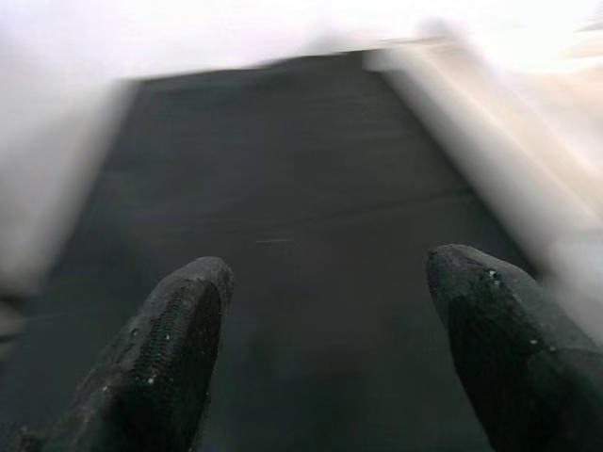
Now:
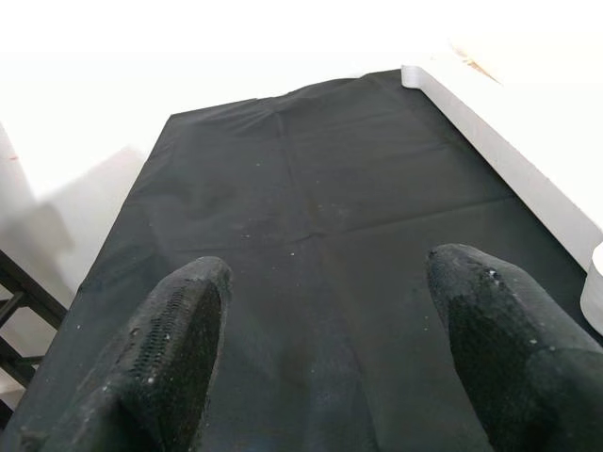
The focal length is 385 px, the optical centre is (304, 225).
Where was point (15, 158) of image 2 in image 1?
out of view
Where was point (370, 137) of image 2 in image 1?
[341, 120]
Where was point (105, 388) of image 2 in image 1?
on the gripper
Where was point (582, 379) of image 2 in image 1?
on the gripper
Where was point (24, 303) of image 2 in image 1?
out of view
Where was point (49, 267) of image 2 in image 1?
out of view
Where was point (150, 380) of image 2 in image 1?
on the gripper
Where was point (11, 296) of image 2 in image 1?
out of view
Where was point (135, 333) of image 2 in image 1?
on the gripper
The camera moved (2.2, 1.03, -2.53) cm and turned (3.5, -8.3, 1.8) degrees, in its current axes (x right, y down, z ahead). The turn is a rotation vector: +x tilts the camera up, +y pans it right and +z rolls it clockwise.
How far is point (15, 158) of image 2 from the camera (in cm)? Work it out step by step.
Same point in image 1: out of view, so can't triangulate
Depth ≈ 71.1 cm
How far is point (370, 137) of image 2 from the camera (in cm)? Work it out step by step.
Same point in image 1: (341, 120)
Lens distortion: small
Corrected for the turn = (341, 120) rotated by (-3.5, 8.3, -1.8) degrees = (394, 141)
Shift in x = 394 − 370 = 24 px
Pixels from centre = 394 − 304 = 90 px
Depth = (focal length × move right − pixels from centre × move ahead) / shift = (385 × 2.2 − 90 × (-2.53)) / 24 = (847 − (-227.7)) / 24 = 1074.7 / 24 = 44.8 cm
